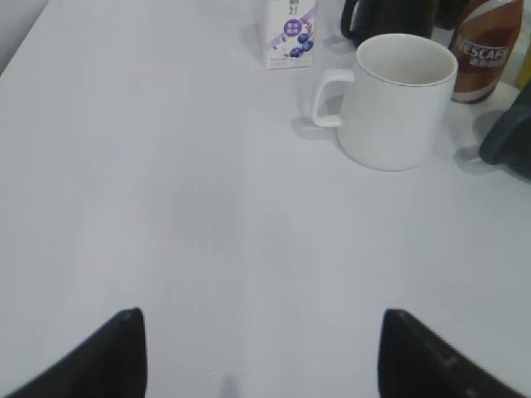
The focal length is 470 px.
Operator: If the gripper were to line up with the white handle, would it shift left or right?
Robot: right
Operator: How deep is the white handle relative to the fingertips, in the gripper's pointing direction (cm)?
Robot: ~31.1 cm
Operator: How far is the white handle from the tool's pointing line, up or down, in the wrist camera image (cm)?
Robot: 3.8 cm up
